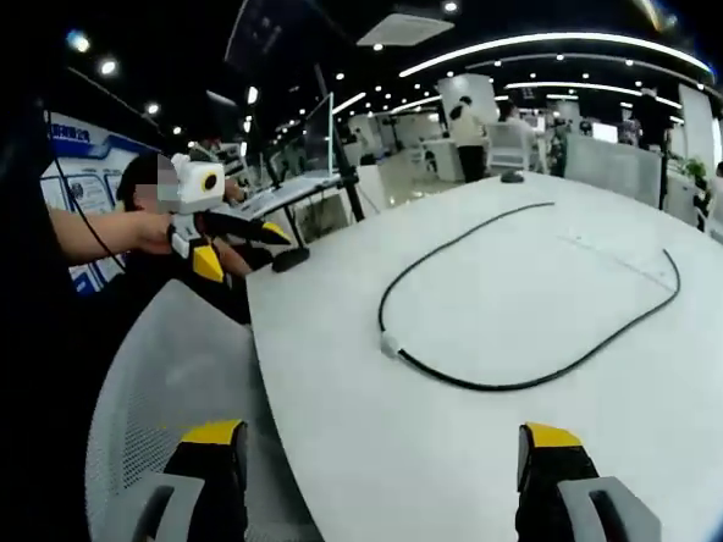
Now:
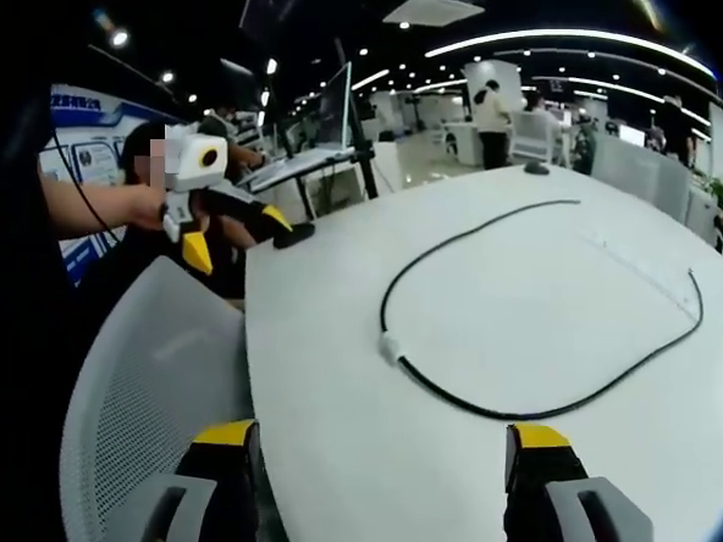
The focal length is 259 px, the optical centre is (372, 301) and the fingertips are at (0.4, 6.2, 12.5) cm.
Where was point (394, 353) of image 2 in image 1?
[393, 348]
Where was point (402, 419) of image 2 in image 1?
[406, 402]
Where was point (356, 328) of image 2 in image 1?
[357, 331]
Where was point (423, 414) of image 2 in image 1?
[424, 398]
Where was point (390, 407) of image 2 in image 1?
[394, 393]
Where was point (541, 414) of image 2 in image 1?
[531, 382]
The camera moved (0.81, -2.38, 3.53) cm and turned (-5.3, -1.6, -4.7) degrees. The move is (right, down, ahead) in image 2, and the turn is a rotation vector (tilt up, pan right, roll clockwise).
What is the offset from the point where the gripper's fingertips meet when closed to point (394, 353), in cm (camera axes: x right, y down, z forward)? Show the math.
Match in image 1: (393, 348)
Lens distortion: small
Without the rotation = (393, 348) rotated by (5.3, 1.6, 4.7) degrees = (397, 326)
Disparity in y = 326 - 353 = -27 px
Pixels from centre = 326 - 301 = 25 px
Depth = (focal length × move down - pixels from centre × move ahead) / disparity = (259 × (-2.38) - 25 × 3.53) / (-27) = (-616.42 - 88.25) / (-27) = -704.67 / (-27) = 26.1 cm
Right of the camera = (x - centre x) × depth / focal length = (394 - 372) × 26.1 / 259 = 2.2 cm
Down from the camera = (y - centre y) × depth / focal length = (353 - 301) × 26.1 / 259 = 5.2 cm
Offset = (right, down, depth) - fingertips = (2.2, 5.2, 26.1) - (0.4, 6.2, 12.5) = (1.8, -1.0, 13.6) cm
Between the fingers? no
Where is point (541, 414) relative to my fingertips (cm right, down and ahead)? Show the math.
Match in image 1: (531, 382)
Lens distortion: too large to triangulate
Depth by eye ≈ 17.0 cm
Right of the camera ≈ 14.3 cm
Down from the camera ≈ 9.6 cm
Offset = (right, down, depth) - fingertips = (14.3, 9.6, 17.0) - (0.4, 6.2, 12.5) = (13.9, 3.4, 4.5) cm
Between the fingers? no
